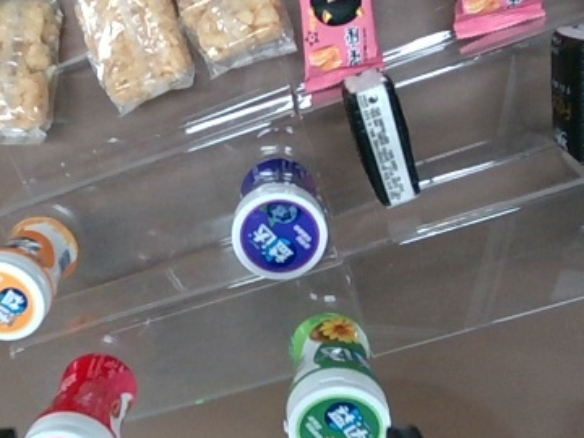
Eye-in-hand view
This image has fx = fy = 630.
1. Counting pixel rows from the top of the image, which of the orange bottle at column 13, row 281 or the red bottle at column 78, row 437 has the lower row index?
The orange bottle.
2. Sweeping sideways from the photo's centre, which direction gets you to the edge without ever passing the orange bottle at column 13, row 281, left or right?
Right.
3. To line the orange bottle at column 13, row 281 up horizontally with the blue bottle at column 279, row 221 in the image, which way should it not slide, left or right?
Left.
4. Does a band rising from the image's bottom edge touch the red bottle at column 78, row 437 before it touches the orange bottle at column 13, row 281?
Yes.
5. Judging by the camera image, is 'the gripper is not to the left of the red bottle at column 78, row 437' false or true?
True.
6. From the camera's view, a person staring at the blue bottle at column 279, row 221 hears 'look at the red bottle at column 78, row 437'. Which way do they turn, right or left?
Left.
